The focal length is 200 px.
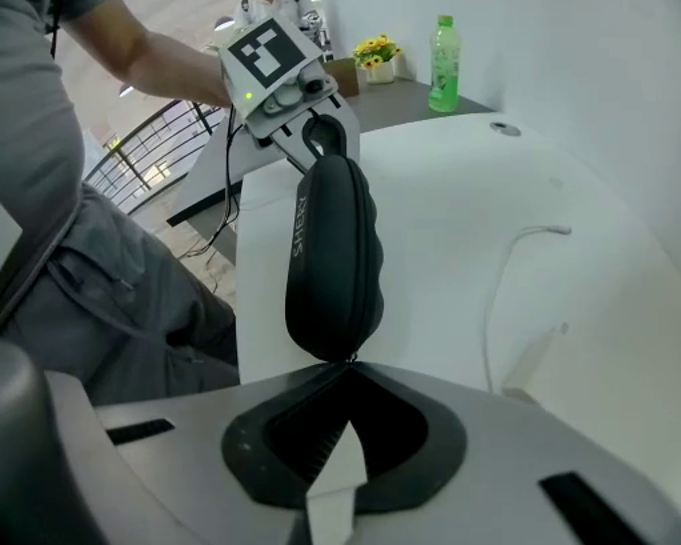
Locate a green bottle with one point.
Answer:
(445, 64)

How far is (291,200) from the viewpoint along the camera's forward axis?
25.9 centimetres

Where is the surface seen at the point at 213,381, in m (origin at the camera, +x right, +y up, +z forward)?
(-0.232, -0.201, 0.311)

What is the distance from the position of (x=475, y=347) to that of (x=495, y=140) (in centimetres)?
35.1

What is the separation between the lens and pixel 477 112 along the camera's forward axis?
321mm

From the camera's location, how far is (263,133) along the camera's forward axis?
6.90 inches

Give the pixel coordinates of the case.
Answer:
(332, 257)

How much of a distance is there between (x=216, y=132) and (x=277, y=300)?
78.7 cm

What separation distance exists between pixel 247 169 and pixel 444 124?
1.286ft

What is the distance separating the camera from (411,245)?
191 millimetres

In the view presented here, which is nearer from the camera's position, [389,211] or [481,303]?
[481,303]

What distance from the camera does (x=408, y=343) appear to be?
0.485 ft

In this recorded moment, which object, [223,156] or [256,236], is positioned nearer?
[256,236]

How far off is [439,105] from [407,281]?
1.408ft

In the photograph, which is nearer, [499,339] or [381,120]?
[499,339]

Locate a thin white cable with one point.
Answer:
(559, 229)

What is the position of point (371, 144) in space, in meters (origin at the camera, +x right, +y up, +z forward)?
(0.049, 0.210, 0.293)

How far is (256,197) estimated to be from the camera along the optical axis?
0.278 meters

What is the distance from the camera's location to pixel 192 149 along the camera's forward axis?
2.587m

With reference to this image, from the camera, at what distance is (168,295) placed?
11.66 inches
